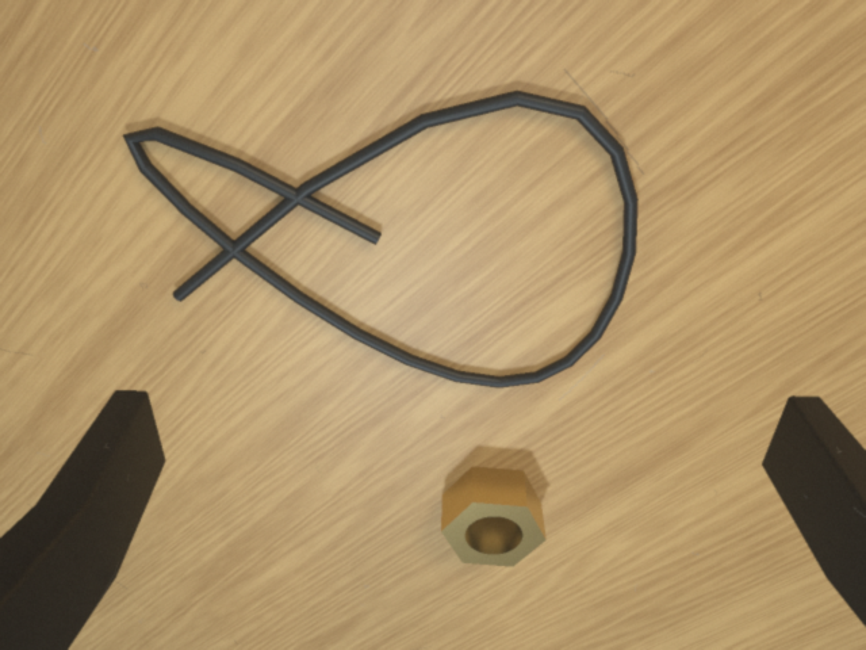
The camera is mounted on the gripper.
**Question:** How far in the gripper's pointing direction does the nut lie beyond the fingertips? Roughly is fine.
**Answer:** That'd be 112 millimeters.

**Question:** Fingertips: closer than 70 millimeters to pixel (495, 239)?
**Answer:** No.

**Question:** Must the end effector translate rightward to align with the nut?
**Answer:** Yes.

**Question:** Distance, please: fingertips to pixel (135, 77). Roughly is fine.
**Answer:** 160 millimeters in a straight line.

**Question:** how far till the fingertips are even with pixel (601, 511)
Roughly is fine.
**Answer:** 118 millimeters forward.

